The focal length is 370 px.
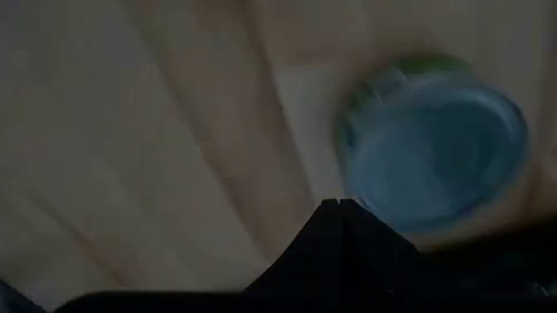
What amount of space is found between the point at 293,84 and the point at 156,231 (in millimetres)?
117

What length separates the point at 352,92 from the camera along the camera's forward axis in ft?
0.547

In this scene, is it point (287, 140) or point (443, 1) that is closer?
point (443, 1)

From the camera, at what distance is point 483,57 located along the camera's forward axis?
0.522 feet

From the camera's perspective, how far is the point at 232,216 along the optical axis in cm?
21.1

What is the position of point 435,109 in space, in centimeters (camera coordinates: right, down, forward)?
(6.0, -1.8, 13.5)

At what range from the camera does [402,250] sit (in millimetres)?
70

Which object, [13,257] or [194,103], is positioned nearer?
[194,103]

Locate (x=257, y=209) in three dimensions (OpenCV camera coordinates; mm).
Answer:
(-11, 30, 209)

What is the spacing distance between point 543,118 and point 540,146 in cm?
1.9

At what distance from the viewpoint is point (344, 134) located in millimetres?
165

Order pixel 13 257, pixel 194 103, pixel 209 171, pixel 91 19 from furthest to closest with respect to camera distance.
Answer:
pixel 13 257 > pixel 209 171 > pixel 194 103 > pixel 91 19

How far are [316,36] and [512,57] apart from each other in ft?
0.303

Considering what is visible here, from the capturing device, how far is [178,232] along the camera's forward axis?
21.5 cm

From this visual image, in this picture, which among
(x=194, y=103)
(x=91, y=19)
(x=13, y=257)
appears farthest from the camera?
(x=13, y=257)

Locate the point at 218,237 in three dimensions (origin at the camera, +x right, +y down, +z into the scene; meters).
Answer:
(-0.035, 0.047, 0.221)

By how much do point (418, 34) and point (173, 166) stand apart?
0.129 metres

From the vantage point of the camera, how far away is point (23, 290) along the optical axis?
237mm

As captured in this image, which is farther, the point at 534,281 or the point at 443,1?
the point at 534,281

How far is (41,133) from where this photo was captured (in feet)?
0.557

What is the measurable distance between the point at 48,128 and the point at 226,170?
0.262 feet

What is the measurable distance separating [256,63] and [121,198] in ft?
0.336

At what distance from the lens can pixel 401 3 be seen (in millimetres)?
143
